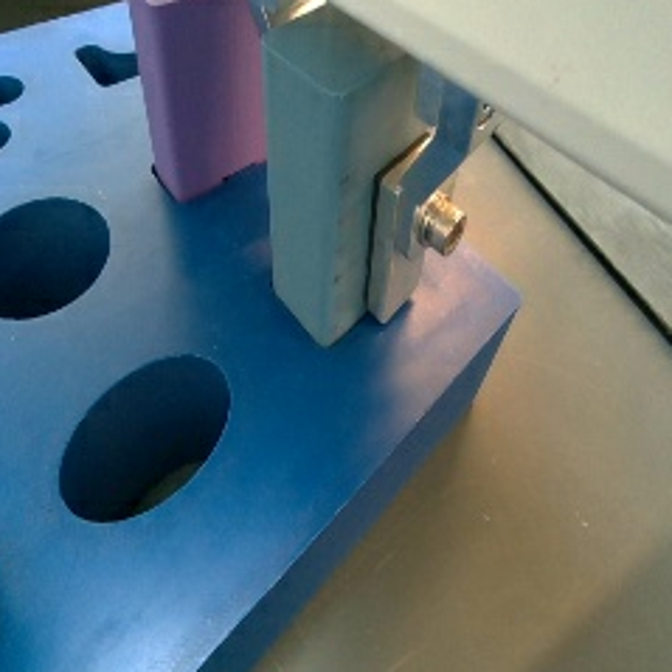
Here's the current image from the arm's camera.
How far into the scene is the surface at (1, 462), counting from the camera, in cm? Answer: 11 cm
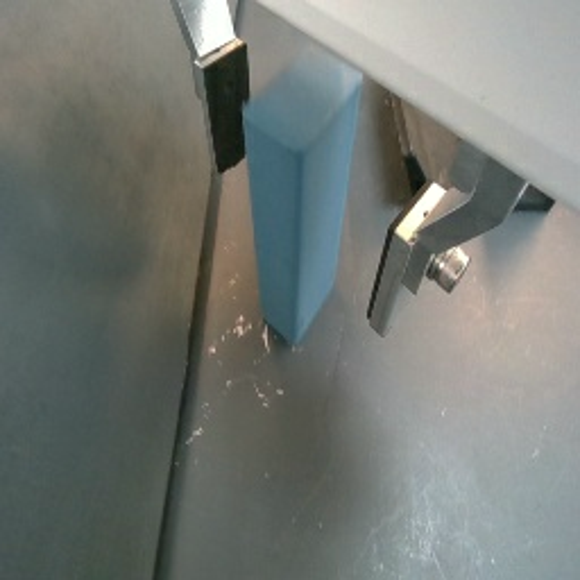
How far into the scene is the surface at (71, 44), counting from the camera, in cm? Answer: 19 cm
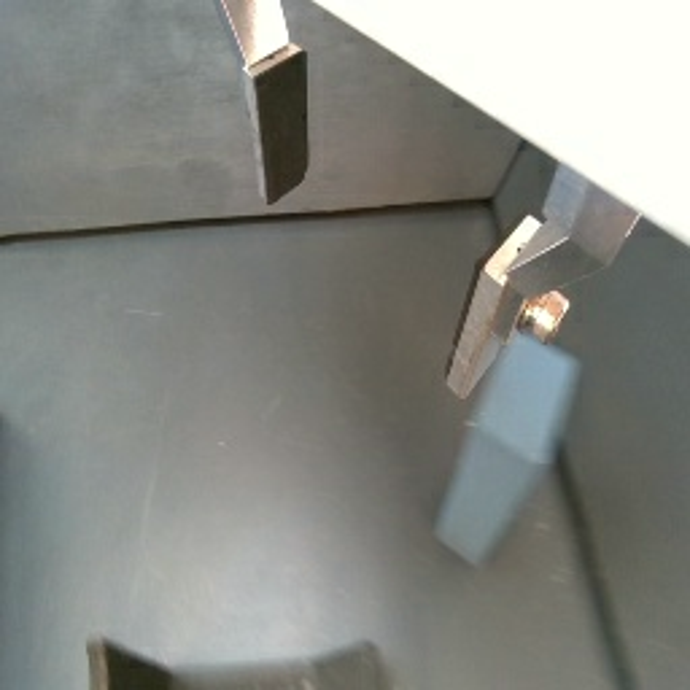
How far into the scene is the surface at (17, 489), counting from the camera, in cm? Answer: 26 cm
